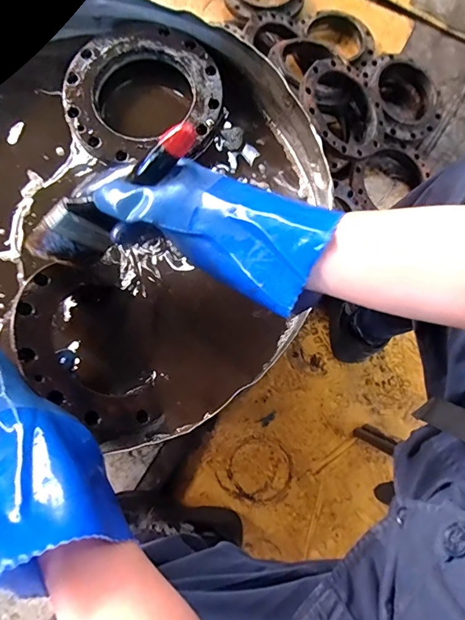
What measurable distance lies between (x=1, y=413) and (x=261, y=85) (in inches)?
19.29

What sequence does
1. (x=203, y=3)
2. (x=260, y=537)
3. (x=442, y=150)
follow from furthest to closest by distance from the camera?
(x=203, y=3), (x=442, y=150), (x=260, y=537)

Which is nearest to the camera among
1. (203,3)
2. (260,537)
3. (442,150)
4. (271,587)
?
(271,587)

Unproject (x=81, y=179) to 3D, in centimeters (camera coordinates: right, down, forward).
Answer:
(-19.5, -16.8, 52.7)

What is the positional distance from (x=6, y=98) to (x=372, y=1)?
97.7 cm

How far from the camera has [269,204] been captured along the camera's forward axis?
339 mm

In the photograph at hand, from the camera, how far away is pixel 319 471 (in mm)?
774

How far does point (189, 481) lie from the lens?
2.471 ft

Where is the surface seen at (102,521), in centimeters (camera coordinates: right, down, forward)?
(-9.1, 14.8, 28.5)

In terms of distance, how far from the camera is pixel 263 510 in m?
0.76

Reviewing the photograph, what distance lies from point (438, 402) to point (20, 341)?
0.43 meters

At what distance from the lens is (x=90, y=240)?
0.42m

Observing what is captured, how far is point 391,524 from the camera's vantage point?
15.30 inches

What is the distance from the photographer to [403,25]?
103.9cm

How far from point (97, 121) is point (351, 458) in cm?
70.8

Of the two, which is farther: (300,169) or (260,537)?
(260,537)

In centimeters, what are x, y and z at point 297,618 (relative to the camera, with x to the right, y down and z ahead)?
(5.5, 26.0, 34.4)

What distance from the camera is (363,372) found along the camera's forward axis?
2.682 ft

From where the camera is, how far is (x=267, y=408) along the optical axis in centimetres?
79.4

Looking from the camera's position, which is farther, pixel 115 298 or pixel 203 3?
pixel 203 3

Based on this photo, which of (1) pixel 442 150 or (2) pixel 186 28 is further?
(1) pixel 442 150

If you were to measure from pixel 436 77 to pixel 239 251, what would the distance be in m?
0.99

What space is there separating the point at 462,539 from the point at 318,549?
1.903ft
